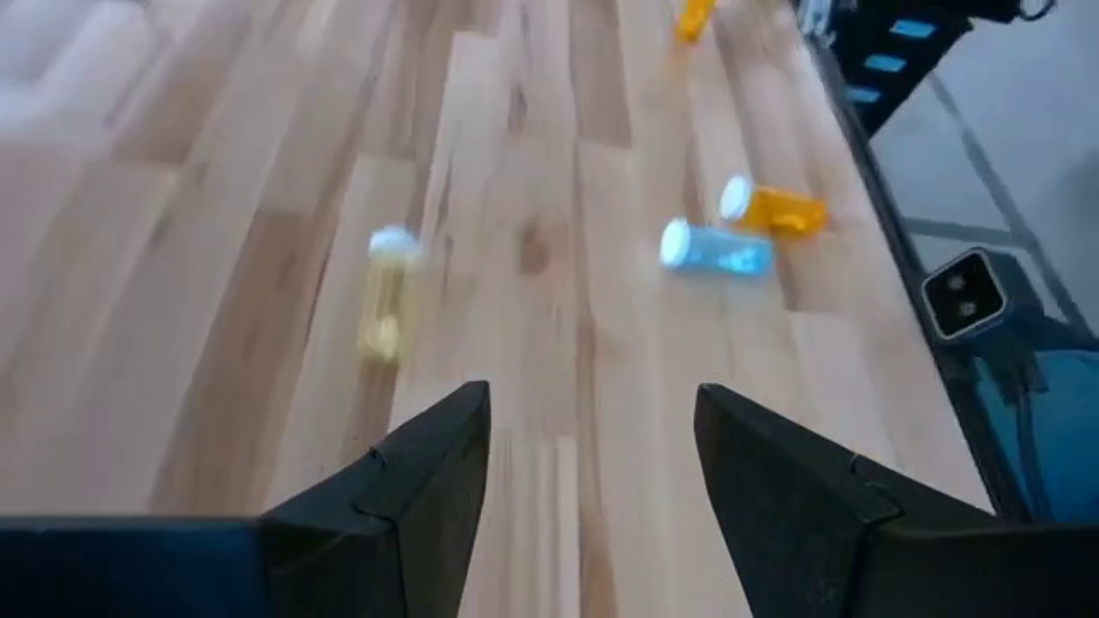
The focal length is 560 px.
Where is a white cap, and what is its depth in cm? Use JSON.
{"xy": [739, 189], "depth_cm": 35.0}
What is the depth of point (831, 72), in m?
0.48
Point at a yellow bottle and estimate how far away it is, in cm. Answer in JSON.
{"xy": [395, 251], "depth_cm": 27.8}
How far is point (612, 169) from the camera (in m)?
0.37
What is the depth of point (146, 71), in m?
0.33
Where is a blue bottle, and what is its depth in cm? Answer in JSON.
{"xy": [699, 248], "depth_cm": 32.3}
